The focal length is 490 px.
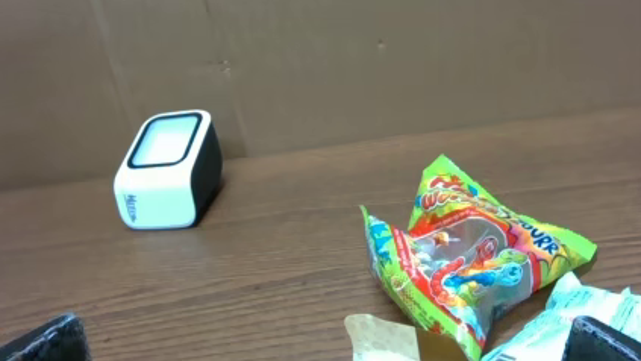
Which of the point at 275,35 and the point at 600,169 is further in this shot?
the point at 275,35

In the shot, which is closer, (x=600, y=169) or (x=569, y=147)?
(x=600, y=169)

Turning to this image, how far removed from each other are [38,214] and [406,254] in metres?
0.498

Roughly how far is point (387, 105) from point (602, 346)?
55.0cm

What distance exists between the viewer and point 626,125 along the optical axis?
1.793ft

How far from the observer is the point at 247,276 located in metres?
0.427

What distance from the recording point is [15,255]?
0.536 metres

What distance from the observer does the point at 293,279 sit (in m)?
0.414

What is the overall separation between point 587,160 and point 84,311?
0.498 meters

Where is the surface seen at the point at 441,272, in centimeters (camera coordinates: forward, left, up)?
(31.6, -7.7, -5.8)

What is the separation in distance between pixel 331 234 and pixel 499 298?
18.5 cm

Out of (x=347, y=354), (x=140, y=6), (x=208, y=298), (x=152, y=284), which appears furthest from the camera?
(x=140, y=6)

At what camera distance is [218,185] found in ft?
1.962

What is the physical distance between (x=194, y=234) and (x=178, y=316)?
0.394ft

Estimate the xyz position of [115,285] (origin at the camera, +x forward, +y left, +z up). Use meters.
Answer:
(0.452, 0.187, -0.096)

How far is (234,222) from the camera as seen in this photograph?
51.4 cm

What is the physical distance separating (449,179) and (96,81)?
480 millimetres

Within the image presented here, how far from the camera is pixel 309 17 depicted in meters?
0.576

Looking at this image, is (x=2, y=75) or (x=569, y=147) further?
(x=2, y=75)

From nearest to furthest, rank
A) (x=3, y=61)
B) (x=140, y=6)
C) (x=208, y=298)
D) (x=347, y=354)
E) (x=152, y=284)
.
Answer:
1. (x=347, y=354)
2. (x=208, y=298)
3. (x=152, y=284)
4. (x=140, y=6)
5. (x=3, y=61)

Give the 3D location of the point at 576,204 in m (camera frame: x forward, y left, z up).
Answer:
(0.432, -0.226, -0.020)

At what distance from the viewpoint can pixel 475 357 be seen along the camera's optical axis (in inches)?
10.83

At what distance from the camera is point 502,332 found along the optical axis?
0.324 metres
